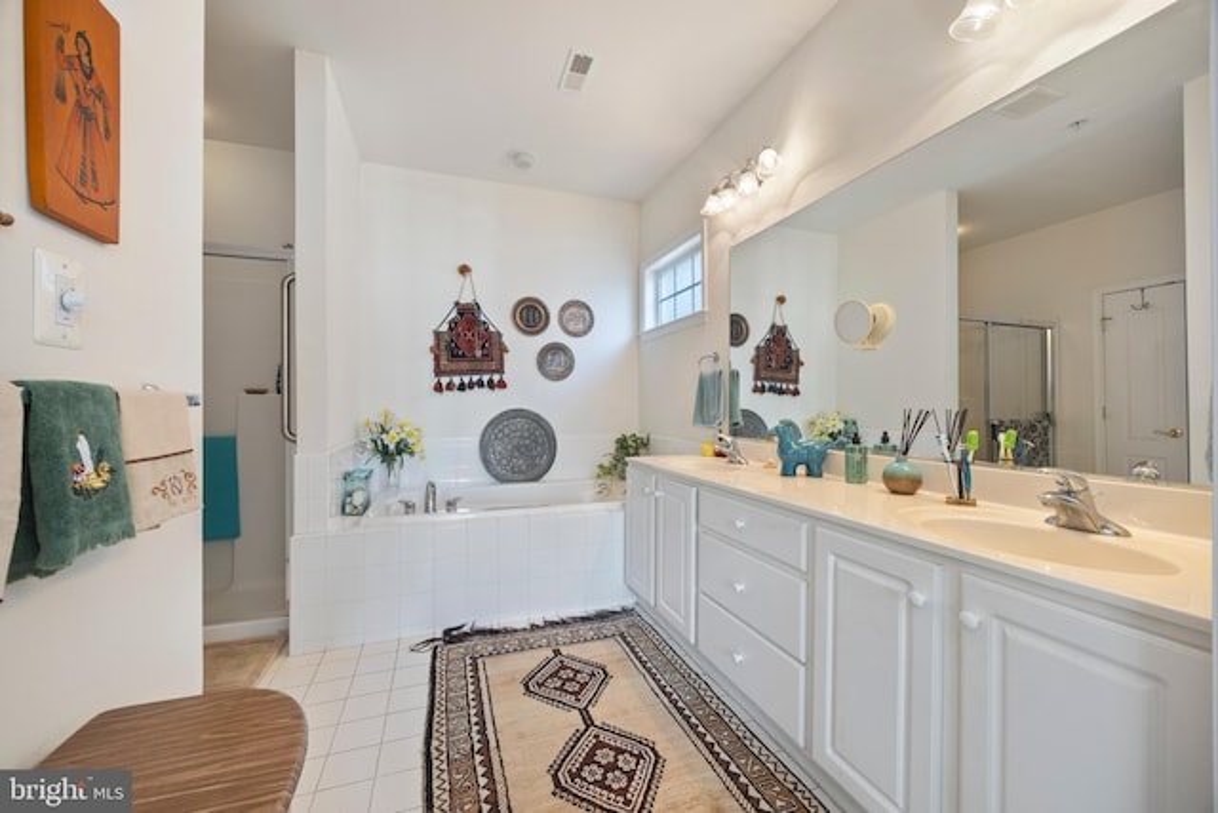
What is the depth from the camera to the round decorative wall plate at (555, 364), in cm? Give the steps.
Edge pixels: (555, 341), (555, 381)
True size parallel to the image plane: about 31.2 cm
Size in the image = 381 - 341 = 40 px
Focal length: about 460 px
Distance = focal length * true size / size in the image = 460 * 31.2 / 40 = 358.8 cm
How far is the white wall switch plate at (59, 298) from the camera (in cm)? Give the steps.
Edge pixels: (57, 253), (57, 347)
True size parallel to the image plane: about 14.6 cm
Size in the image = 347 - 253 = 94 px
Distance = focal length * true size / size in the image = 460 * 14.6 / 94 = 71.4 cm
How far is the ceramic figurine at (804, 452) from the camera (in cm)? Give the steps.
Edge pixels: (791, 420), (791, 477)
True size parallel to the image plane: about 24.1 cm
Size in the image = 477 - 420 = 57 px
Distance = focal length * true size / size in the image = 460 * 24.1 / 57 = 194.5 cm
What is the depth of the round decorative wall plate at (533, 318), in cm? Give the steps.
Edge pixels: (530, 296), (530, 336)
True size parallel to the image plane: about 30.4 cm
Size in the image = 336 - 296 = 40 px
Distance = focal length * true size / size in the image = 460 * 30.4 / 40 = 349.6 cm
